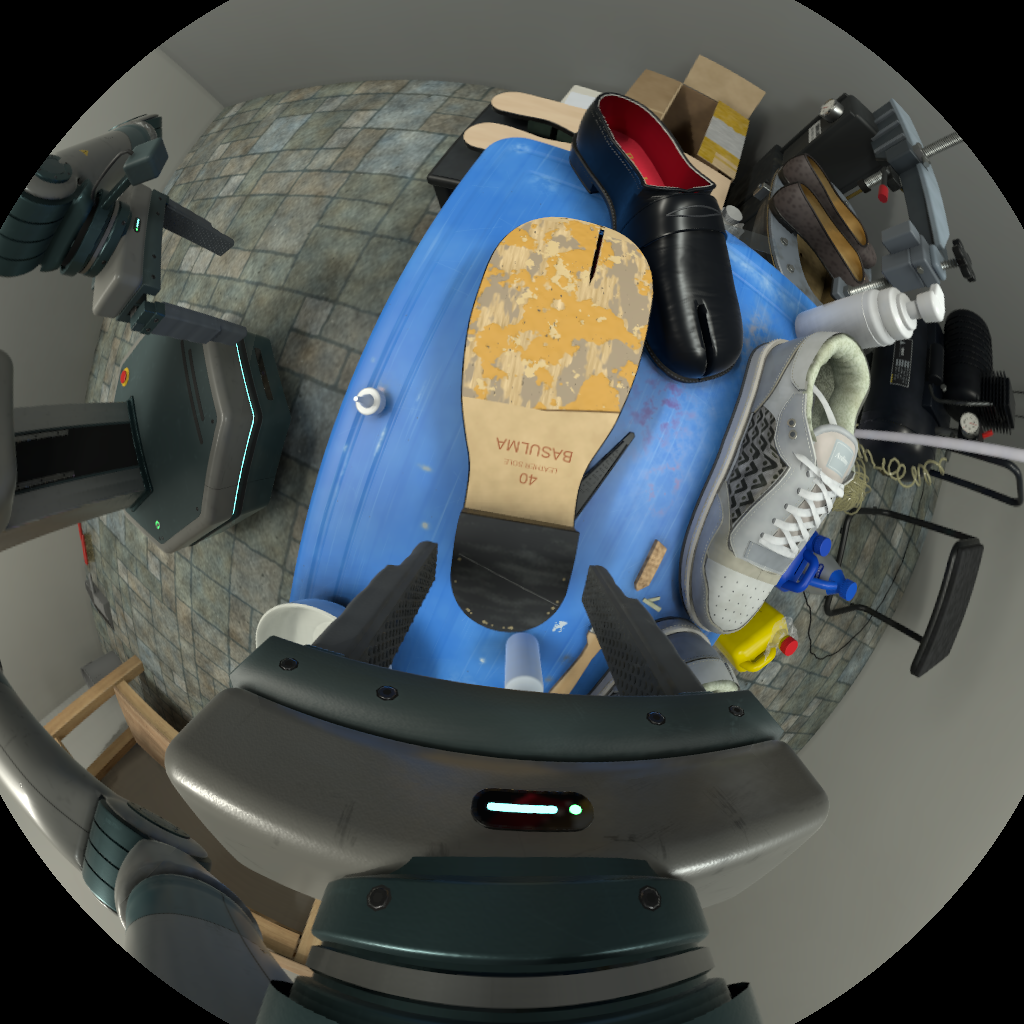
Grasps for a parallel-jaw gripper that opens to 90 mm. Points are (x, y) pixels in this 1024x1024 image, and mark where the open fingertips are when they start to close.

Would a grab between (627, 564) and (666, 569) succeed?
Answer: Yes

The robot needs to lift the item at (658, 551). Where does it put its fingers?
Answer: [[632, 559], [663, 571]]

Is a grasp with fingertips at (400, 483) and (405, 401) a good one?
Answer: No

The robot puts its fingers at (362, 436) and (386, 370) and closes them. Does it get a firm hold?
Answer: Yes

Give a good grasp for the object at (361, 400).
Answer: [[365, 427], [377, 376]]

